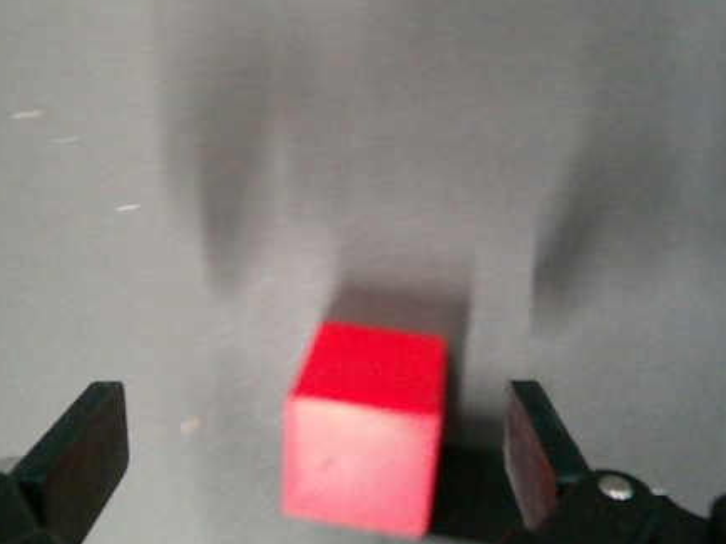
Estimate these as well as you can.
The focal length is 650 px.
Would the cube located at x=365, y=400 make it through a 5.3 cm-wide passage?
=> yes
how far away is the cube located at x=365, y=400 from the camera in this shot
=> 14 cm
